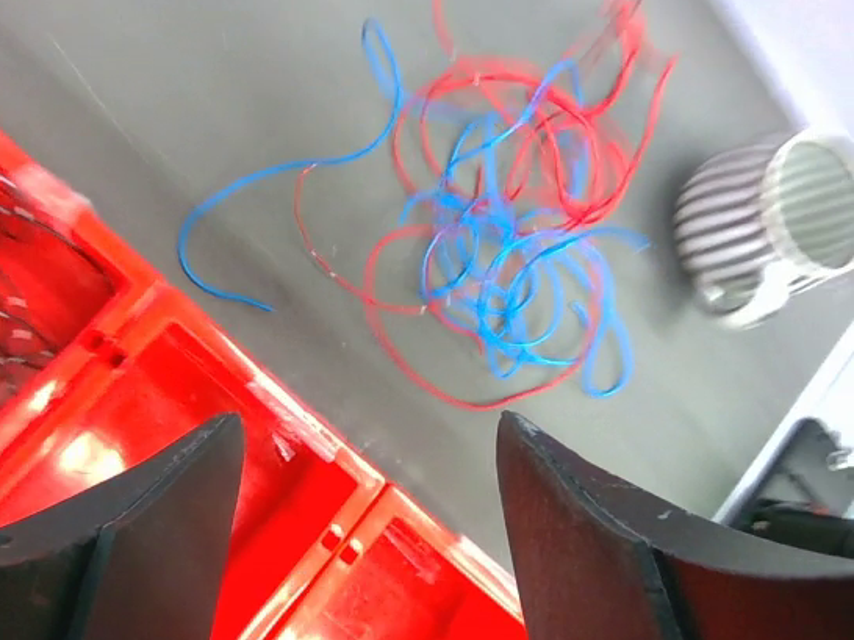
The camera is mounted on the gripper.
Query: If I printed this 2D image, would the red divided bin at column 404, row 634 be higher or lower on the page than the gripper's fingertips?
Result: lower
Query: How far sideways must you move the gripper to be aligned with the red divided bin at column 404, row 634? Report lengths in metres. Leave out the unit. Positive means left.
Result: -0.023
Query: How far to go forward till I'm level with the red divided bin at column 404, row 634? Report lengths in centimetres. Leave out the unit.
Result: 1.5
